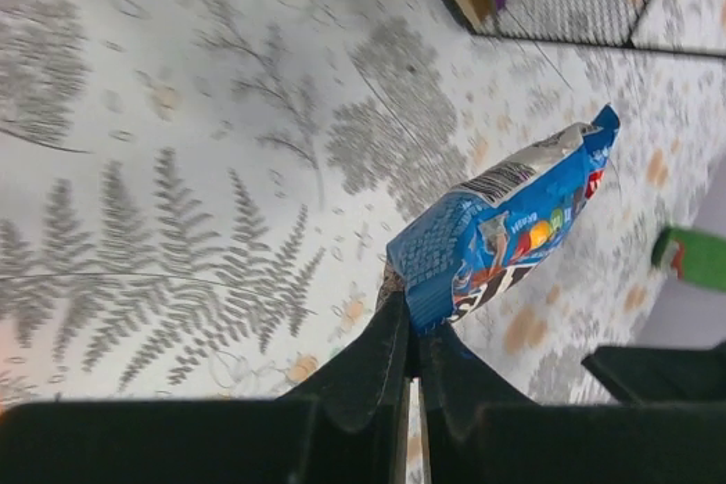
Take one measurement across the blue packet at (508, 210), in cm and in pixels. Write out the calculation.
True span ≈ 2.9 cm
Endpoints: (485, 172), (540, 261)
Span in pixels = √((540 − 485)² + (261 − 172)²) = 105 px
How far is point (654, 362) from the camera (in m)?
0.363
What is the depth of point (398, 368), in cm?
9.3
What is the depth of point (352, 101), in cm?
26.3
